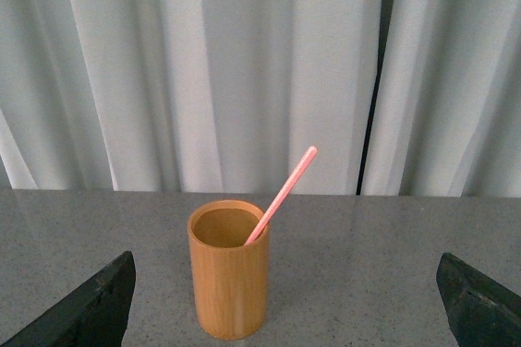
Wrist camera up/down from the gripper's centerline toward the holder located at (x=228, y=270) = Down
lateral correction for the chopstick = 2.1 cm right
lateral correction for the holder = Left
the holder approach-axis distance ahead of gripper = 17.3 cm
